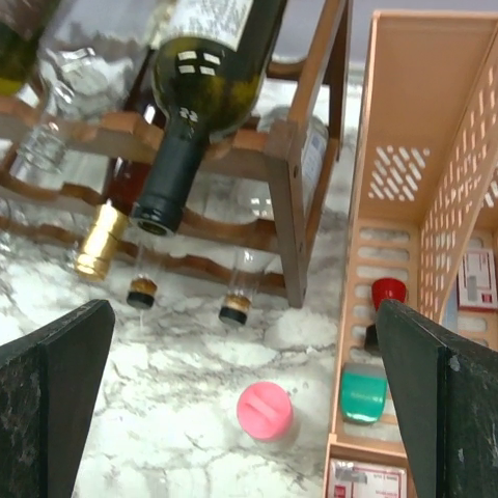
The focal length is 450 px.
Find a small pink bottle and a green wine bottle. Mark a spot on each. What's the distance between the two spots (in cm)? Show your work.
Small pink bottle: pixel (267, 417), depth: about 32.7 cm
Green wine bottle: pixel (215, 51), depth: about 27.4 cm
Difference across the image: about 24.5 cm
Depth difference = 32.7 - 27.4 = 5.3 cm
Distance = sqrt(difference across the image^2 + depth difference^2) = sqrt(24.5^2 + 5.3^2) = 25.1 cm
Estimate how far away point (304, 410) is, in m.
0.451
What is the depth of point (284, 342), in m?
0.484
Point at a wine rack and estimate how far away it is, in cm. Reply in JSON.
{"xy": [257, 156], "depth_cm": 27.9}
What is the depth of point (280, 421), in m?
0.327
